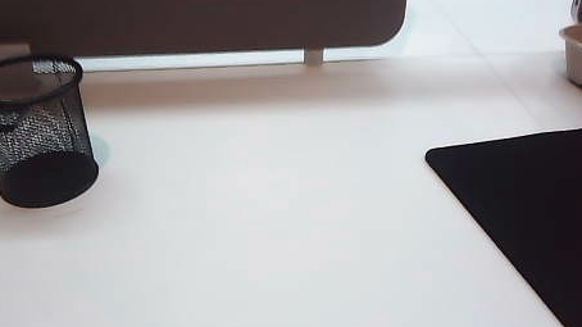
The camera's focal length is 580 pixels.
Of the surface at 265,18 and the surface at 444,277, the surface at 265,18 is higher.
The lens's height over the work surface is 0.289 m.
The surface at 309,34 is 0.043 m above the work surface.
